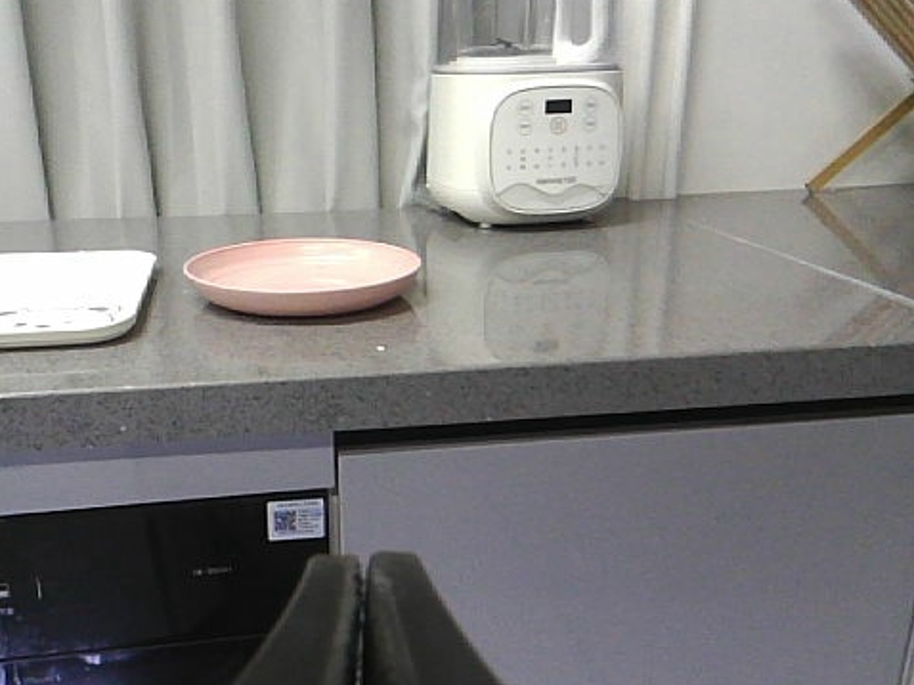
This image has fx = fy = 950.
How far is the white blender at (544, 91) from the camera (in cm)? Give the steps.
Actual size: about 20.8 cm
Endpoints: (431, 91), (620, 91)
Size in pixels = 620 - 431 = 189 px
Depth = focal length * actual size / size in pixels = 950 * 20.8 / 189 = 104.6 cm
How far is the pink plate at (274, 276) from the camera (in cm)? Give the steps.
Actual size: about 19.0 cm
Endpoints: (188, 276), (415, 276)
Size in pixels = 415 - 188 = 227 px
Depth = focal length * actual size / size in pixels = 950 * 19.0 / 227 = 79.5 cm
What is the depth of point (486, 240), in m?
1.015
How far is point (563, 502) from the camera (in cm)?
67.4
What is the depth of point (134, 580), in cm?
65.5
